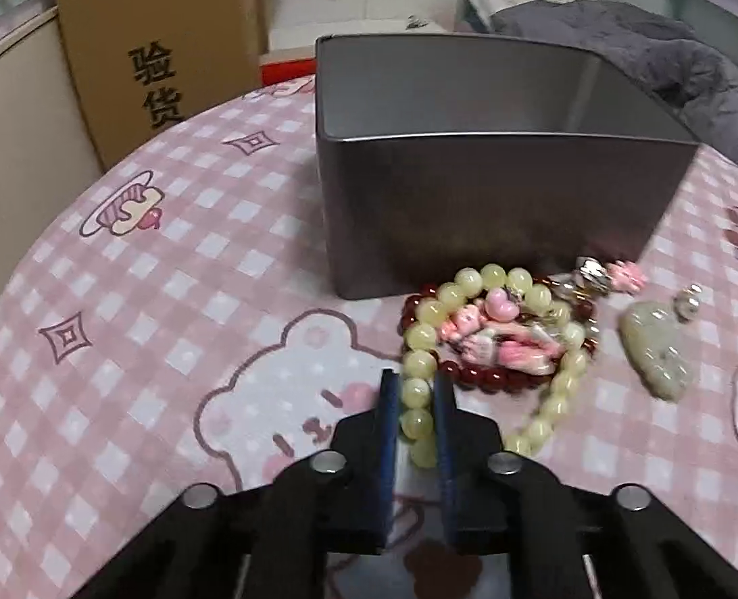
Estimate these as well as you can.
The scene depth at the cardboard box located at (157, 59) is 29.1in.
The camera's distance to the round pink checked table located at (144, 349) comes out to 5.6in.
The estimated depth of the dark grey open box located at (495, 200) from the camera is 4.9in.
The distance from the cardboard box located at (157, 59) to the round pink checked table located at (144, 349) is 35.7in.
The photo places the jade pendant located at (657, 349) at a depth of 5.2in.
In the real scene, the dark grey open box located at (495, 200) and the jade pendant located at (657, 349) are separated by 3.4in, point to point.
